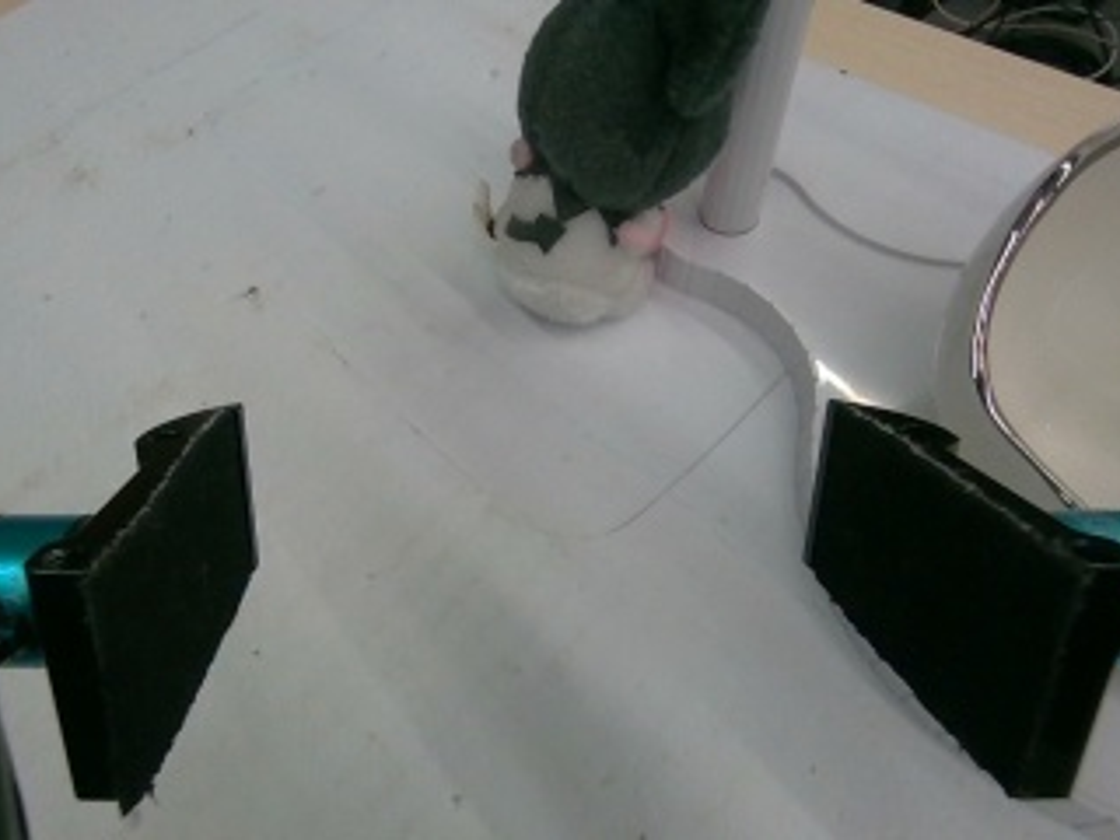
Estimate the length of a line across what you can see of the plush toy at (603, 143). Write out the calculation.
Physical size ≈ 5.3 cm
Edge pixels: (518, 117), (699, 173)
Size in pixels = √((699 - 518)² + (173 - 117)²) = 189 px
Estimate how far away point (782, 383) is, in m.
0.242
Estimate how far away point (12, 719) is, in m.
0.213
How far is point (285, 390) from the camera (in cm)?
26.5
